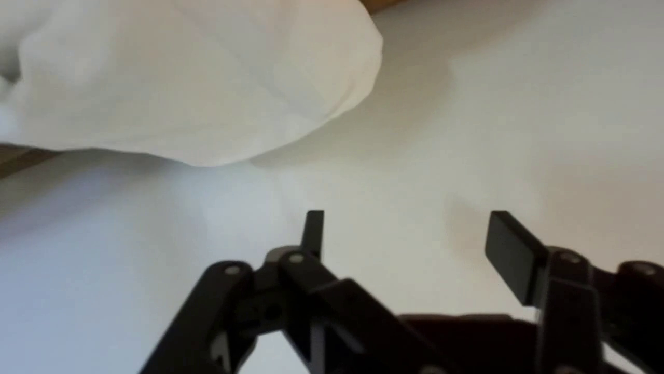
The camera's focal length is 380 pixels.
> So how far away from us is the surface at x=633, y=269 in this picture, in cm? A rough figure will do. Just the number.
11
> So how far away from us is the surface at x=419, y=298 in this picture, in cm? A rough figure will do. Just the number.
31
> So how far away from us is the surface at x=628, y=321 in this picture, in cm? A rough figure will do. Just the number.
11
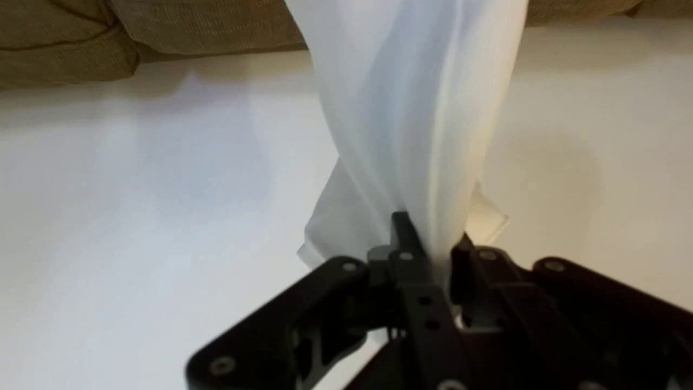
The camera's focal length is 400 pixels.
> So how far away from us is the surface at x=596, y=197 in this picture, in cm? A rough figure will do. Just the number.
51
> So how far away from us is the surface at x=253, y=241 in this picture, in cm? A rough figure will do. Just the number.
51
> So how far away from us is the surface at x=38, y=33 in this picture, in cm? A rough figure will do. Just the number.
37
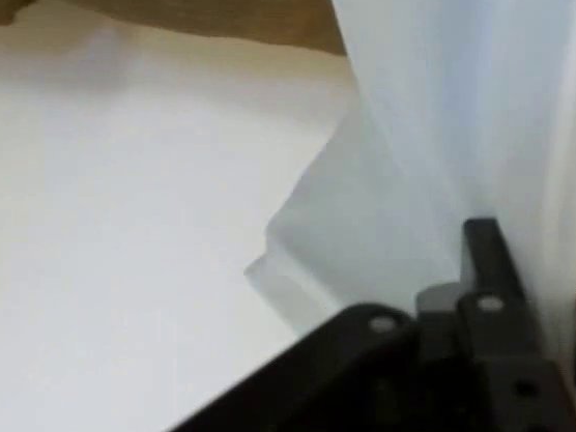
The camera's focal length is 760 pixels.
> So how far away from us is the surface at x=211, y=278 in this picture, in cm? A rough figure will do. Just the number.
57
> So how far away from us is the surface at x=162, y=224 in this picture, in cm? A rough figure will do. Just the number.
57
> So how far away from us is the surface at x=64, y=40 in this picture, in cm? A rough figure will do. Just the number.
59
